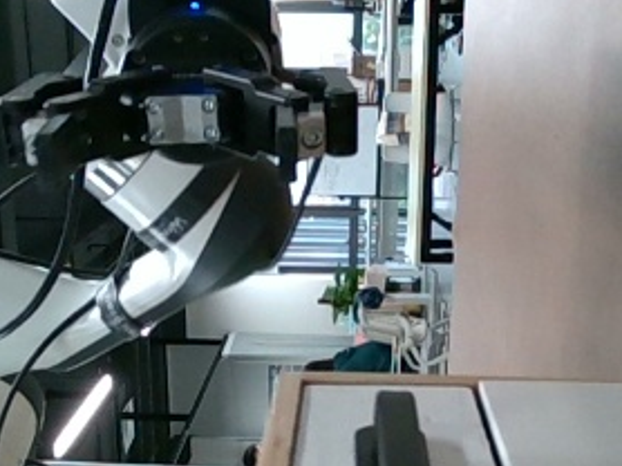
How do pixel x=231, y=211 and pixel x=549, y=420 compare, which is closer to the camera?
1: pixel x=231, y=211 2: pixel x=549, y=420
2
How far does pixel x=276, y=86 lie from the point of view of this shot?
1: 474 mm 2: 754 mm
1
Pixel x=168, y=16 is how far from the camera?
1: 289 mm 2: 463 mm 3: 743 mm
2
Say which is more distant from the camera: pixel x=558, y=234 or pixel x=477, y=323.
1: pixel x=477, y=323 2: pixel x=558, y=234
1
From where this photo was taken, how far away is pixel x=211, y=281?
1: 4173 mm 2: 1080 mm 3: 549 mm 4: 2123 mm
3
